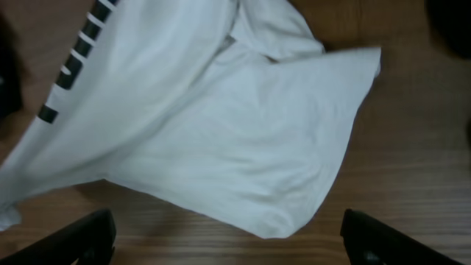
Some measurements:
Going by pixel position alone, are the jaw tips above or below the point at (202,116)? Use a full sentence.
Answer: In the picture, the jaw tips are below the point at (202,116).
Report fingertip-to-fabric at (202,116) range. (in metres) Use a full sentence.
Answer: From the fingertips, the distance to the fabric at (202,116) comes to 0.289 m.
